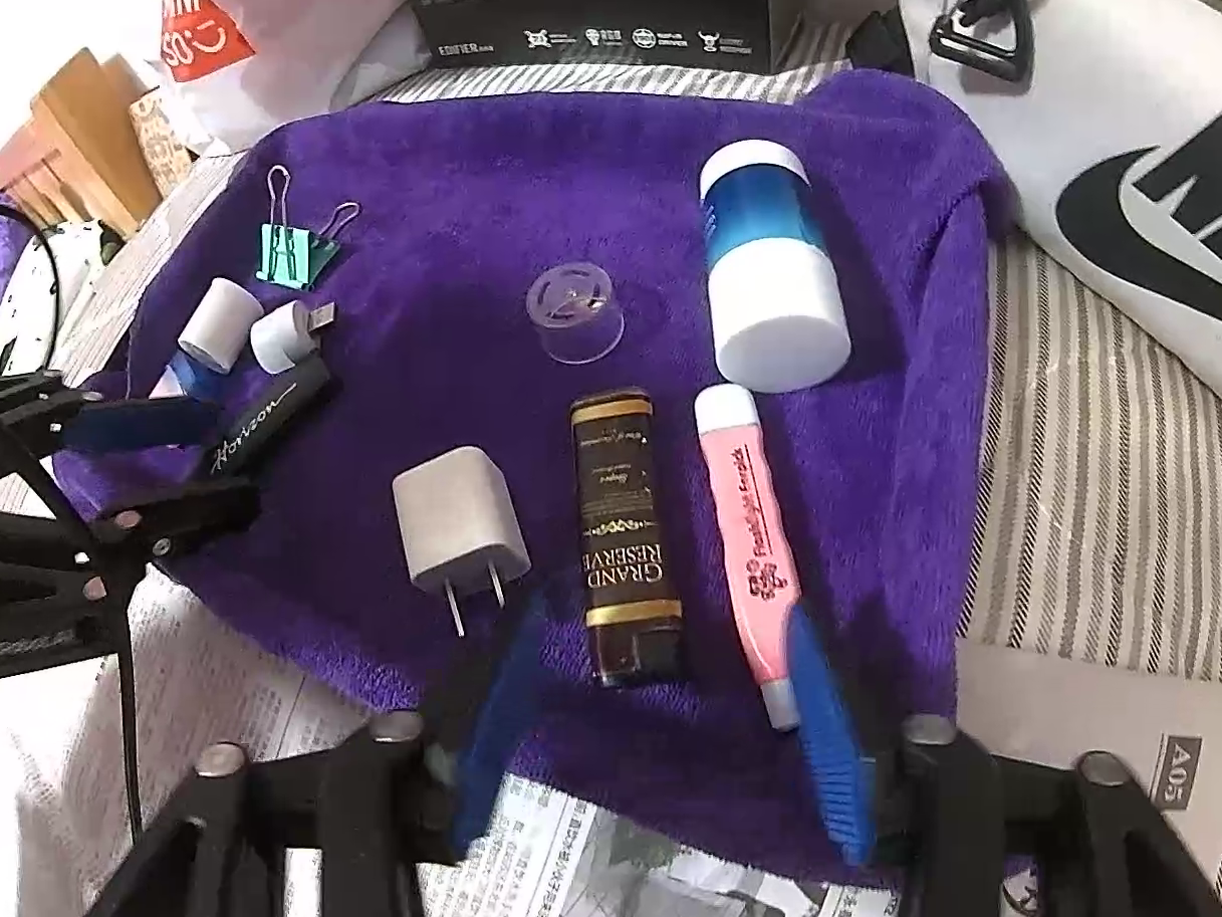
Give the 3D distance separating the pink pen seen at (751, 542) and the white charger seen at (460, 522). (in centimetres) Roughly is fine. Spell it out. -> seven centimetres
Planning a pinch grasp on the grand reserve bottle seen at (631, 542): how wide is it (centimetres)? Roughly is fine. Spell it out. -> two centimetres
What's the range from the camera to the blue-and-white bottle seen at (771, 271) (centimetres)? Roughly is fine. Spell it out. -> fifteen centimetres
